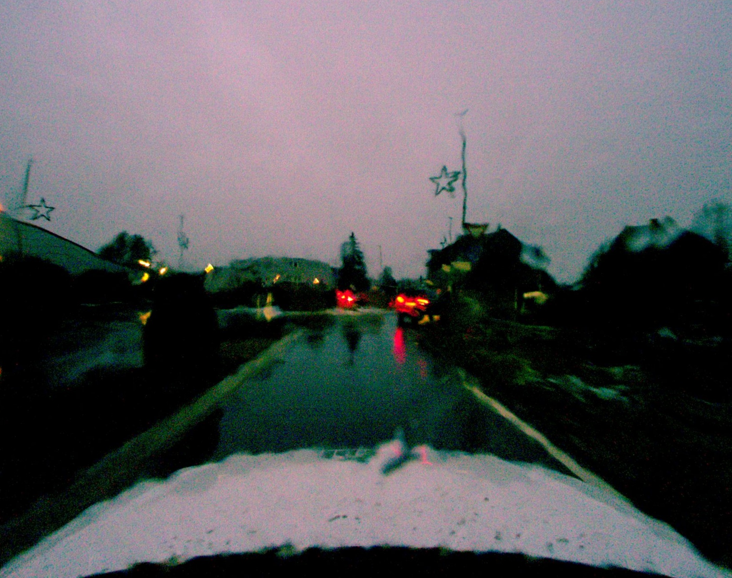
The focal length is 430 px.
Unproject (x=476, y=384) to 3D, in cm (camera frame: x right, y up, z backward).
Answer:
(180, -154, -700)

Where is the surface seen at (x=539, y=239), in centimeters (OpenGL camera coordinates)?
(1201, 342, -3006)

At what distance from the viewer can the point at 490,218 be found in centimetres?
1470

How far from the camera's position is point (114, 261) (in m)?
49.2

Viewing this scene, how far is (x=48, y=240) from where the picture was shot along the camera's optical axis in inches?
1406

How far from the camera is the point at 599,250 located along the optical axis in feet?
126

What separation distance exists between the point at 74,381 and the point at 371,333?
1038 inches

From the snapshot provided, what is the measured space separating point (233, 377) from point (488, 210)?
1091cm

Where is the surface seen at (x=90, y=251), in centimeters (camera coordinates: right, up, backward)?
(-2554, 338, -3861)

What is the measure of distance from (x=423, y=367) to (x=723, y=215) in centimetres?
2003

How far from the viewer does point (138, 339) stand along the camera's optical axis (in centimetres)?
667

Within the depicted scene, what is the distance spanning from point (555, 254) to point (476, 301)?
11655 millimetres

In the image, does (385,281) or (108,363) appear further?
(385,281)

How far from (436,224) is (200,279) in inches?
378

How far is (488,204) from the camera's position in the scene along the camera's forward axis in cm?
1471

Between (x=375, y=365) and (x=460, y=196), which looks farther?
(x=460, y=196)

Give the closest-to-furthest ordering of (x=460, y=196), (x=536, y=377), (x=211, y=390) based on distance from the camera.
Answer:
(x=211, y=390) → (x=536, y=377) → (x=460, y=196)

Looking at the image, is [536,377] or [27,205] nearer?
[536,377]

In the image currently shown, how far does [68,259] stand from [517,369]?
41.7 metres

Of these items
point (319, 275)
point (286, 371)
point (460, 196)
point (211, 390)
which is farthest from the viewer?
point (319, 275)

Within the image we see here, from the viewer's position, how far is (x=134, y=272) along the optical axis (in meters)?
49.4

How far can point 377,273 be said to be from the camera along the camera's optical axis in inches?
2535

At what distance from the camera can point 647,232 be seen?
5353 centimetres
